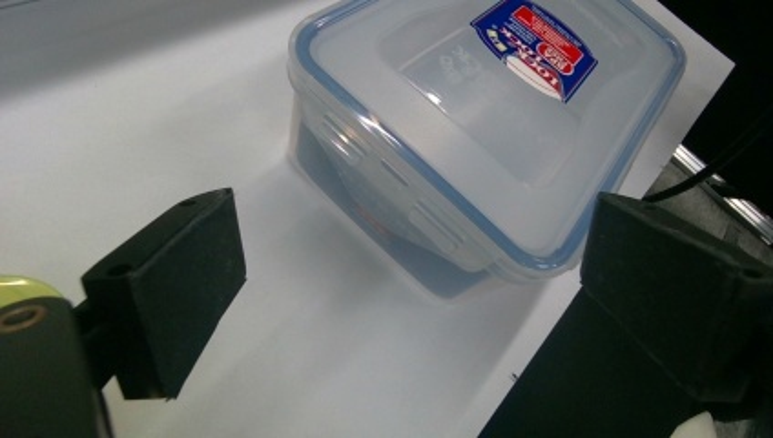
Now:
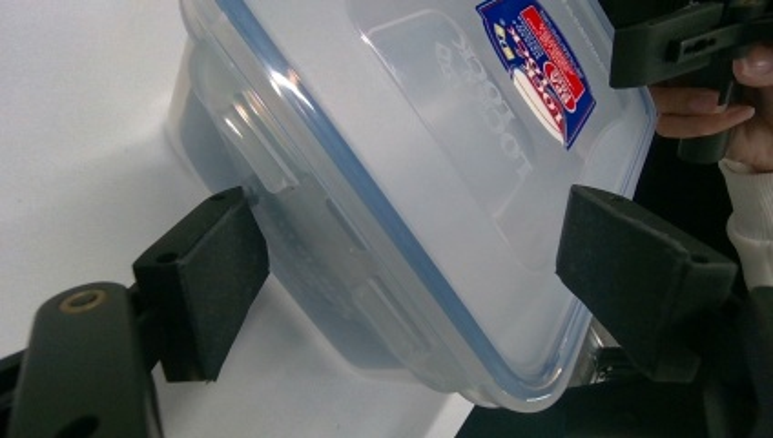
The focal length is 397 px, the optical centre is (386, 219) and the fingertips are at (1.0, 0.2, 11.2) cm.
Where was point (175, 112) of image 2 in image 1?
[292, 141]
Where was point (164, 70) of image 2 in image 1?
[282, 120]
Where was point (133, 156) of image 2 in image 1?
[271, 175]
